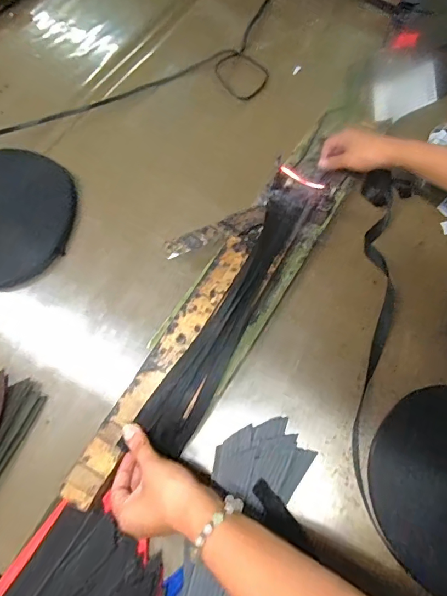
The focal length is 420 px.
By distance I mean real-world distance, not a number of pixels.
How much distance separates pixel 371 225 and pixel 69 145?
1.520 ft

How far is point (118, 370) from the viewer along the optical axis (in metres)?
0.586

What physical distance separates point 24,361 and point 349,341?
398 millimetres

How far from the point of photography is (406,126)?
0.655 m

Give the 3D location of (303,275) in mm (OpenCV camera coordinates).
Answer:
(112, -36, 570)

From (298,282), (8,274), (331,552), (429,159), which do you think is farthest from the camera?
(8,274)

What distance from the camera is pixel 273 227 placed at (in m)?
0.556

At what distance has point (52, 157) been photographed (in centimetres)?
65.3

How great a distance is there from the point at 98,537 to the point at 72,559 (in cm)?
2.6

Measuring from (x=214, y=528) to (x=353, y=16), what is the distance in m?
0.832

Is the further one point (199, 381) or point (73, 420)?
point (73, 420)

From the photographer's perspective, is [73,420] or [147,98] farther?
[147,98]

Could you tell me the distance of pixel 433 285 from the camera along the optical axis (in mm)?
556

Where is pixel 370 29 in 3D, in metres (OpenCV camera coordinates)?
(0.278, -0.510, 0.683)

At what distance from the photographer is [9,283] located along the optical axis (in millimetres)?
632

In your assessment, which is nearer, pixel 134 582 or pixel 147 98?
pixel 134 582

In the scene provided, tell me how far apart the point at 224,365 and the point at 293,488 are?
149 mm

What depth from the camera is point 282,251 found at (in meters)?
0.557

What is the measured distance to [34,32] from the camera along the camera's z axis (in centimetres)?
80.2

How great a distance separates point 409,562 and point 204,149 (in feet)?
1.888

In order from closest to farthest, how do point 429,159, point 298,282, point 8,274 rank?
point 429,159, point 298,282, point 8,274

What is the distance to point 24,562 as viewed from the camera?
0.507 meters

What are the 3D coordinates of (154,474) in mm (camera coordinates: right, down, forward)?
(-56, 155, 465)
